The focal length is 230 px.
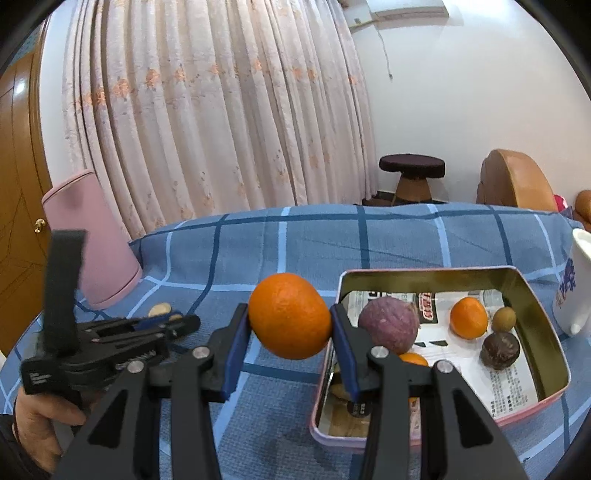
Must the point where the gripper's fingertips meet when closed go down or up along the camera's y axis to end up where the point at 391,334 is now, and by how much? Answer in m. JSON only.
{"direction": "down", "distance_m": 0.020}

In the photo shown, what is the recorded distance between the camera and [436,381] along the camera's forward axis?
0.056m

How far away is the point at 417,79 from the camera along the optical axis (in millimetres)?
1452

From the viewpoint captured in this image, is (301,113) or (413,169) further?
(413,169)

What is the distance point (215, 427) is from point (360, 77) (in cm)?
257.0

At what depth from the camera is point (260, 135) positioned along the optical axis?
1192 millimetres

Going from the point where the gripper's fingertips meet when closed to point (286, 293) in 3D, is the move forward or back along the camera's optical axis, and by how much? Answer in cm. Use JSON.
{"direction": "back", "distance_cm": 2.6}

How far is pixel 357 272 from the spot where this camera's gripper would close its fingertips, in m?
0.097

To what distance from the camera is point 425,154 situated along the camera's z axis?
187.8 centimetres

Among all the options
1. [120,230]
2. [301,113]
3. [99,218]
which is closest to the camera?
[99,218]

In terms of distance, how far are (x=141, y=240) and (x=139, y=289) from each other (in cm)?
12.9

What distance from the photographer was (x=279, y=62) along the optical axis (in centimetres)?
106.8

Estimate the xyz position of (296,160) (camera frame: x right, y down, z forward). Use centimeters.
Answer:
(4.9, -60.1, 138.3)

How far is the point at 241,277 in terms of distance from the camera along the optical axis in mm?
293

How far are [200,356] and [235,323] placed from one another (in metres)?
0.027

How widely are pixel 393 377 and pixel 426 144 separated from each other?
2513 millimetres

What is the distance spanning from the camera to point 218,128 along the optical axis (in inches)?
39.72

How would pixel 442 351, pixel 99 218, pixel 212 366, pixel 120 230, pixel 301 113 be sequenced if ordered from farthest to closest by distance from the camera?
1. pixel 301 113
2. pixel 120 230
3. pixel 99 218
4. pixel 442 351
5. pixel 212 366

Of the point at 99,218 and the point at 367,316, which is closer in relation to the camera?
the point at 367,316

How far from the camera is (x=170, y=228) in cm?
37.9

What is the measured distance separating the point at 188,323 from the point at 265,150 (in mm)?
1252

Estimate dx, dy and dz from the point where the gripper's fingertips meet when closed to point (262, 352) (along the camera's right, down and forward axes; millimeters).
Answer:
(-25, 56, 67)

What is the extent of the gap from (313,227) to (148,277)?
29.7 cm

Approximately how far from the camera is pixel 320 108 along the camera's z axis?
149.3 cm

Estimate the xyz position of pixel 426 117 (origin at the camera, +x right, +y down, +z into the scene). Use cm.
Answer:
(137.8, -135.2, 164.0)

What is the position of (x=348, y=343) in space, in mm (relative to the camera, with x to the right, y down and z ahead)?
(24, 36, 83)

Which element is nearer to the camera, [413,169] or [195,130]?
[195,130]
